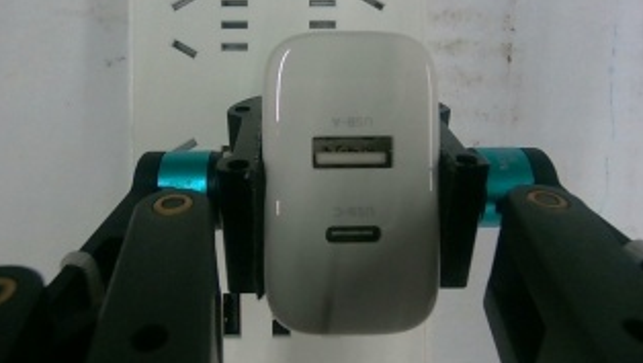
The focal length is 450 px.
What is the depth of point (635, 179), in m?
0.16
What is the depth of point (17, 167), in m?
0.15
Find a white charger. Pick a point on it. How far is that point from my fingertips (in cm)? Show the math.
Where the fingertips would meet: at (333, 183), depth ≈ 11.2 cm
White charger: at (351, 232), depth ≈ 8.8 cm
Forward = object depth - fingertip depth = 8.8 - 11.2 = -2.4 cm
Right of the fingertips ≈ 0.2 cm
Down from the fingertips ≈ 0.8 cm
Total distance = √(forward² + right² + down²) = √((-2.4)² + 0.2² + 0.8²) = 2.5 cm
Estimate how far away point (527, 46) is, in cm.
16.0
